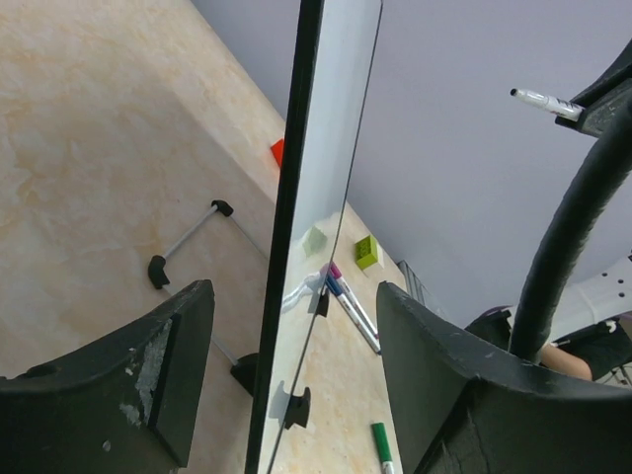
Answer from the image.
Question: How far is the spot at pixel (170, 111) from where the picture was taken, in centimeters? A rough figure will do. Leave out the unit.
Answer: 46

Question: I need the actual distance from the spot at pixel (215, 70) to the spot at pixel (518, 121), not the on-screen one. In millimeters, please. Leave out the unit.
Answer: 584

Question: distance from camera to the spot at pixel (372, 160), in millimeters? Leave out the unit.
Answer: 903

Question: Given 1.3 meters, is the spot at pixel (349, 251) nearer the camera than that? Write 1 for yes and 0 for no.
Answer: 1

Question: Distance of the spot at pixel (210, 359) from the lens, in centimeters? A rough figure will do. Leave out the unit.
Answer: 31

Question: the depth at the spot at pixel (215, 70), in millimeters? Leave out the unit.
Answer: 645

